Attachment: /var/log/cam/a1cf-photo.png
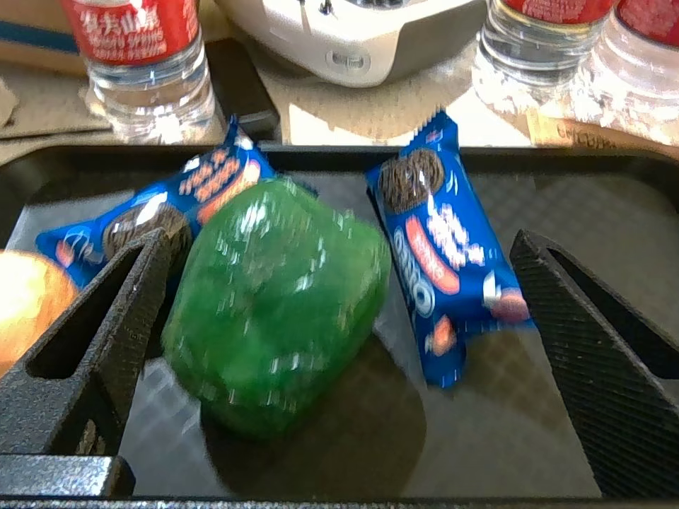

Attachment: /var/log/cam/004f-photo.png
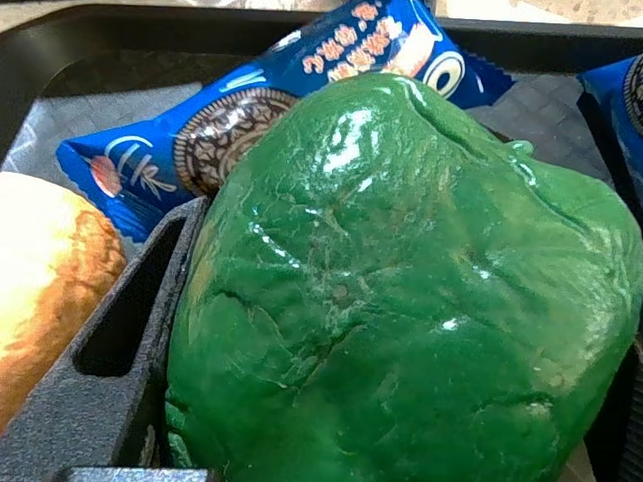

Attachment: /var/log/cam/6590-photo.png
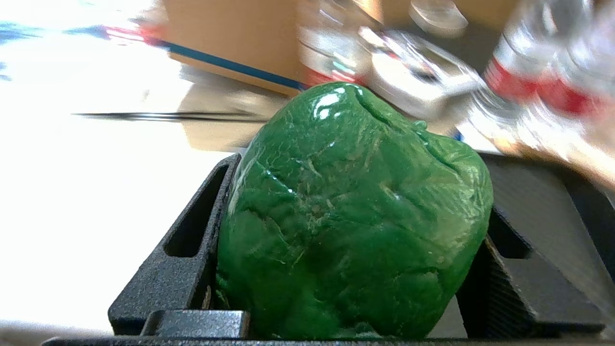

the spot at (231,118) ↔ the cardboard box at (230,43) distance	0.112 meters
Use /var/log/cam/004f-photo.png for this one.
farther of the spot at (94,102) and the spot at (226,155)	the spot at (94,102)
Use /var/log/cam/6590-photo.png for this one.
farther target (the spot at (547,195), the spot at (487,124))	the spot at (487,124)
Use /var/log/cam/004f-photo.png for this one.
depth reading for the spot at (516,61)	0.187 meters
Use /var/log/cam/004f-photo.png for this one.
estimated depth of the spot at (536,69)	0.188 meters
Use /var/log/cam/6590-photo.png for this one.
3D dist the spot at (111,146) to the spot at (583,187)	0.603 meters
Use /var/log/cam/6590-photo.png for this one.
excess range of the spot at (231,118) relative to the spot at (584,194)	0.131 meters
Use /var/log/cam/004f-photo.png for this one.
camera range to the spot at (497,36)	0.181 meters
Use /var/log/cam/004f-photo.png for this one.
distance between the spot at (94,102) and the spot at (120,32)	0.030 meters
